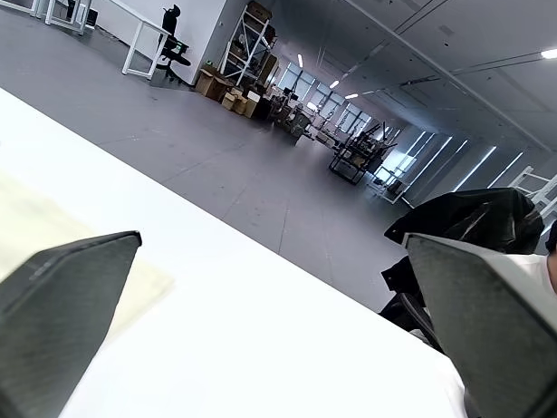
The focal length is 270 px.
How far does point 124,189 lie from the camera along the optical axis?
0.377m

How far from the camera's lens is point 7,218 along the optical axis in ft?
0.812

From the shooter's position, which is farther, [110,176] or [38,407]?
[110,176]

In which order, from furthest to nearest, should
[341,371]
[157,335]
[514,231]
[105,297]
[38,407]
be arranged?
[514,231], [341,371], [157,335], [105,297], [38,407]

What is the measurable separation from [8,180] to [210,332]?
26.2 centimetres

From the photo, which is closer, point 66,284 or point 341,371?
point 66,284

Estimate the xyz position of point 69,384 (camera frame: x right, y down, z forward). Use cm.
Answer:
(-4.8, 4.1, 6.1)

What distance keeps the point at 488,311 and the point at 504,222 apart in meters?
1.073

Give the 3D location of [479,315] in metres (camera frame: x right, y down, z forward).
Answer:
(0.046, 0.024, 0.063)

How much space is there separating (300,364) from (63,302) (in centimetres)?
28.8

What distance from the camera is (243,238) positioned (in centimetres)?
44.1

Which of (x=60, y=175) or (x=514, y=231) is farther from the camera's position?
(x=514, y=231)

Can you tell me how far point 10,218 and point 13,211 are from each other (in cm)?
1.0

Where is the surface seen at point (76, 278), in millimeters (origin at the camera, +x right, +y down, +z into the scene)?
(-48, 17, 64)

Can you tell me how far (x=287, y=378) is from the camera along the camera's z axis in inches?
10.70

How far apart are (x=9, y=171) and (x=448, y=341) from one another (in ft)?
1.341

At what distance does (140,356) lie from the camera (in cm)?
21.3

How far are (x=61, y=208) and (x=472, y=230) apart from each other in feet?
3.517

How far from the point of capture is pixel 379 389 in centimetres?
33.1

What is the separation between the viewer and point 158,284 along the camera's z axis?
0.281 metres

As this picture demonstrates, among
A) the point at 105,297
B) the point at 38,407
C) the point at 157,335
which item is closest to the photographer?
the point at 38,407

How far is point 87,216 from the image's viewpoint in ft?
0.992

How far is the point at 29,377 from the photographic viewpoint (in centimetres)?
4.9
